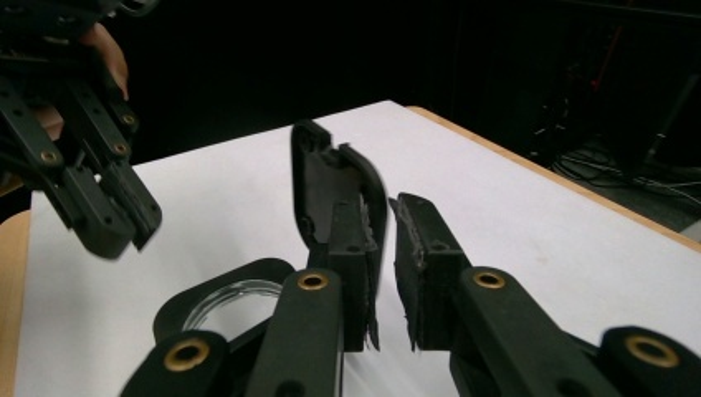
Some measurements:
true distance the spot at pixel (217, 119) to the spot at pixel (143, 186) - 71.4 cm.
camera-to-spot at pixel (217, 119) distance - 84.5 cm.
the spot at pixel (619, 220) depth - 35.4 cm.
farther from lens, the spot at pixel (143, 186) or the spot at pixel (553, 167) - The spot at pixel (553, 167).
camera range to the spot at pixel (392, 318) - 26.6 cm.
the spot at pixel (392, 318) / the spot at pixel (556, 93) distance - 154.9 cm.
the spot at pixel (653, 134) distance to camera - 133.8 cm.
